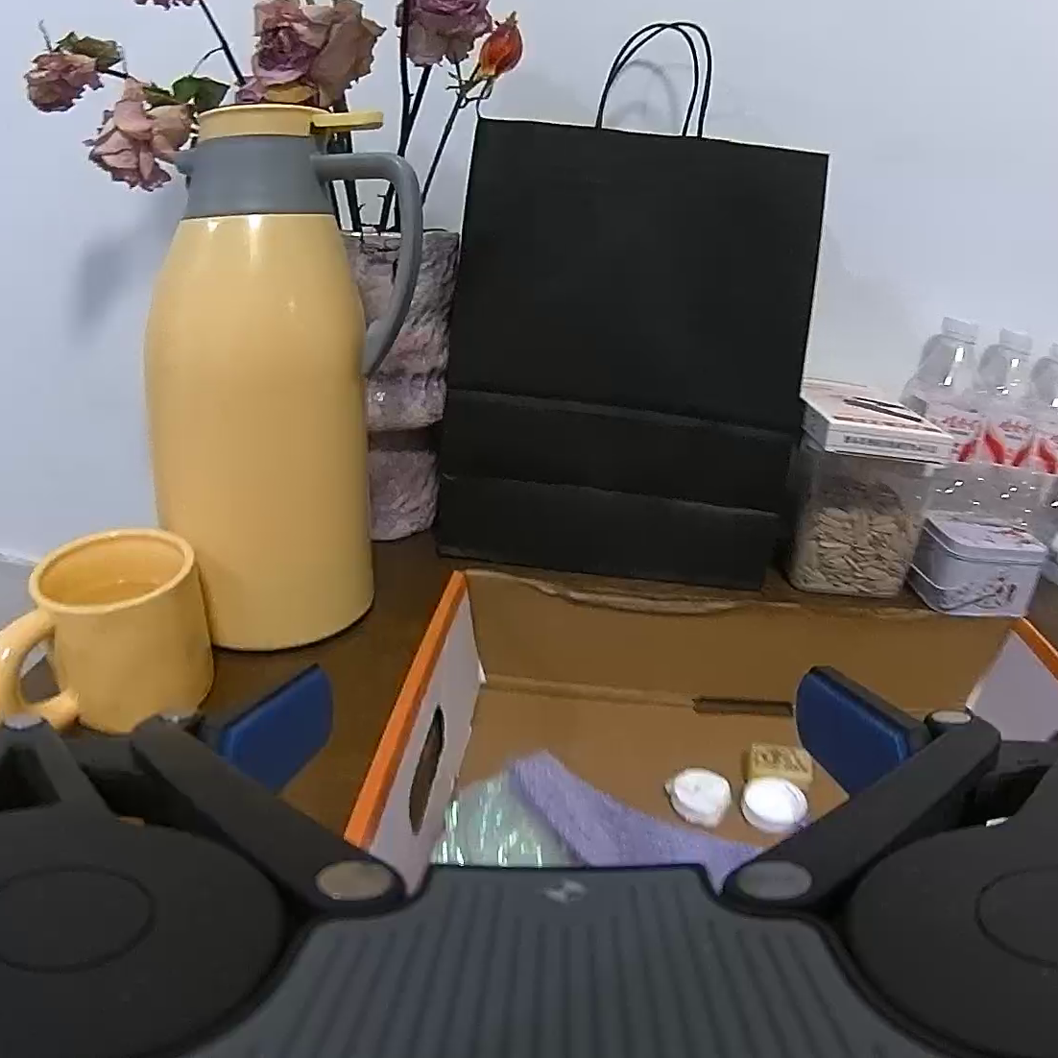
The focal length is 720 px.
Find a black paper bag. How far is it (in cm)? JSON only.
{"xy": [632, 301], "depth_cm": 48.1}
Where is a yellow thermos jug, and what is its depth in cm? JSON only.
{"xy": [258, 348], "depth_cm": 34.3}
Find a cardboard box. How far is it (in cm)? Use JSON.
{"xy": [637, 683], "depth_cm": 38.6}
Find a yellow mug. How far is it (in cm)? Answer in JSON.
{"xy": [114, 679], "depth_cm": 29.4}
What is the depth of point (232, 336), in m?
0.337
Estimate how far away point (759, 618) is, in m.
0.368
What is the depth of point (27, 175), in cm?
56.1
